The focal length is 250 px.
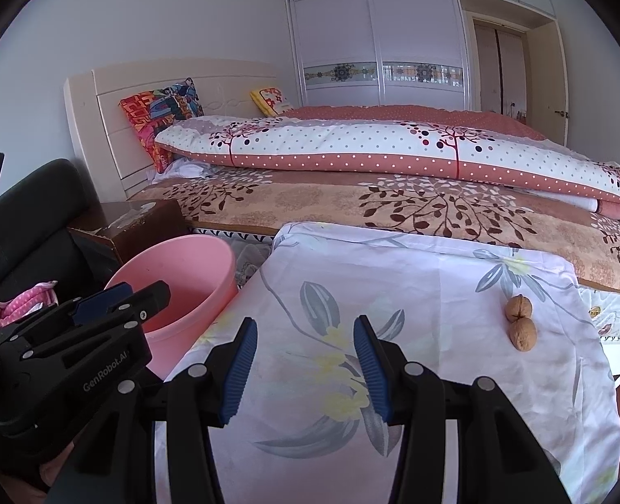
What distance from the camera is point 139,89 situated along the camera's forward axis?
0.76 m

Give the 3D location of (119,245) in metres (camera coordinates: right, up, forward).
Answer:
(-0.352, 0.015, 0.370)

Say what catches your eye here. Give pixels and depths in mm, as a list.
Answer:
- floral cloth (411, 276): 305 mm

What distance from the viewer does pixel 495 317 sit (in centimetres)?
22.7

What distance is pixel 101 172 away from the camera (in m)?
0.69

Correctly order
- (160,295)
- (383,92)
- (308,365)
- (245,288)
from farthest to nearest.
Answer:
(383,92) → (245,288) → (308,365) → (160,295)

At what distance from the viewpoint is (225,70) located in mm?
1219

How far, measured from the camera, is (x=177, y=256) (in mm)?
402

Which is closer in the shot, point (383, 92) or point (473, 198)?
point (473, 198)

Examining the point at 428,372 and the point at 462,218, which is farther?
the point at 462,218

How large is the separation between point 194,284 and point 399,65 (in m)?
2.58

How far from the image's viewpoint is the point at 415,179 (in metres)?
0.54

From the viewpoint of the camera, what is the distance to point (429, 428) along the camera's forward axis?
49 mm

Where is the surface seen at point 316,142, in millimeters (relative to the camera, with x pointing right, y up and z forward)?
(16, 282, 605)

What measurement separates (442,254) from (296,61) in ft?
9.03

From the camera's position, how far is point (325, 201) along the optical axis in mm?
492

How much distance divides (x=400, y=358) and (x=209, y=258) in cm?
36.8

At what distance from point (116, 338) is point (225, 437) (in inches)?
5.90
